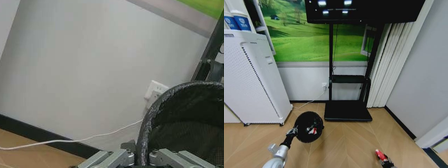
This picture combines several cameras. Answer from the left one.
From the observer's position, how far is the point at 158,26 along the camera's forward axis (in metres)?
0.927

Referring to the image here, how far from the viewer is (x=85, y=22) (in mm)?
921

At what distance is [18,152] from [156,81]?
0.619 metres

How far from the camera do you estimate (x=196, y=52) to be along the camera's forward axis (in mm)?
943

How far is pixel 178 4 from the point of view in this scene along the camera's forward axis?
91.7 cm

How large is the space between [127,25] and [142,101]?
0.331 metres

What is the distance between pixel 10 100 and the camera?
3.136 ft

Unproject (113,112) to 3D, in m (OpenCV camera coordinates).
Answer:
(0.009, 0.125, 0.969)

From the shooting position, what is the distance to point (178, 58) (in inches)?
37.21

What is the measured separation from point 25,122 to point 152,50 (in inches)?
24.64

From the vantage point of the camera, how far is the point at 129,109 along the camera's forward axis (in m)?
0.968

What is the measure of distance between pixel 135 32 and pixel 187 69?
278 mm

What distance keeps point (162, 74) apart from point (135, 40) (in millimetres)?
185

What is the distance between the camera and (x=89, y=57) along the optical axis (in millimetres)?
938

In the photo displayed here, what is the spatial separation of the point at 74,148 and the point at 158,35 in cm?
61.3

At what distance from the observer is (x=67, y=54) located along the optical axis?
3.070ft

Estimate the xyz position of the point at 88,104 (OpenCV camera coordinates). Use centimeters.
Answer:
(-10.2, 9.0, 96.3)

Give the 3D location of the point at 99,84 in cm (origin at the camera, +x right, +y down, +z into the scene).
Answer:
(-5.3, 0.3, 95.3)
